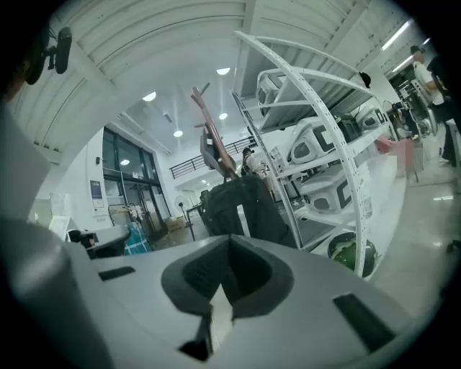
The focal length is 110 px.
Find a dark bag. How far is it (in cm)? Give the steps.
Position in the image: (248, 191)
Edges: (249, 232), (257, 176)
Size in pixels = sqrt((257 - 249)^2 + (232 - 176)^2) = 57 px
True size: about 20.8 cm
Depth = focal length * true size / size in pixels = 110 * 20.8 / 57 = 40.1 cm
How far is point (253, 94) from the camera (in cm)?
90.8
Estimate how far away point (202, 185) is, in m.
5.936
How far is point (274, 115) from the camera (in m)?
0.681
